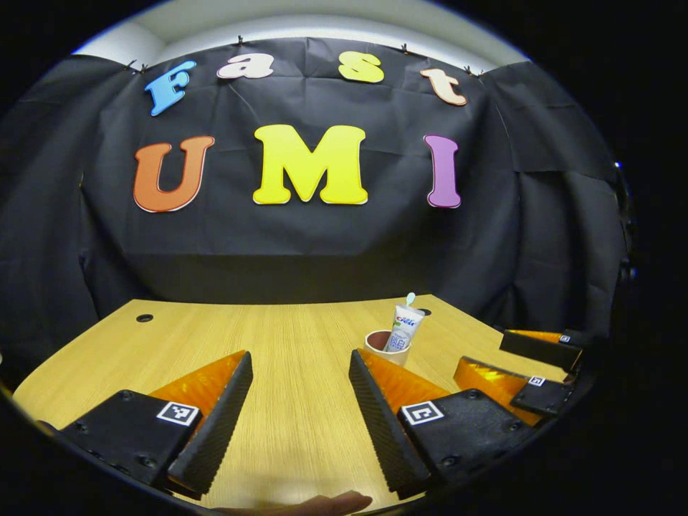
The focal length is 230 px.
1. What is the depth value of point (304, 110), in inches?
18.2
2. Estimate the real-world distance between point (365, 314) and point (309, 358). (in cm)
25.3
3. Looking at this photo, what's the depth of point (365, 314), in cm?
64.4
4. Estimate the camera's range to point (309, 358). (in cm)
43.6
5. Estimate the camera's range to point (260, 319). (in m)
0.560
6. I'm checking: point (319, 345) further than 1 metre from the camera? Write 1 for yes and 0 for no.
0
